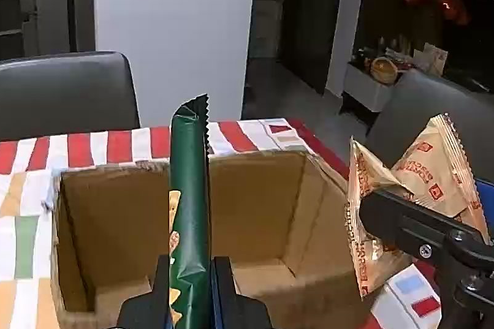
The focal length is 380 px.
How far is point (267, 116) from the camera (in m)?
2.500
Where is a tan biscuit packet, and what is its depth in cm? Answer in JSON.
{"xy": [434, 173], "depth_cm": 13.6}
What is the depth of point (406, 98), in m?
0.779
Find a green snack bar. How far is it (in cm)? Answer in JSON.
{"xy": [189, 127], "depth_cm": 12.0}
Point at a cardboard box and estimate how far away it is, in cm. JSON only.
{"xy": [277, 204], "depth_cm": 37.2}
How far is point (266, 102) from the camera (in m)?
2.724
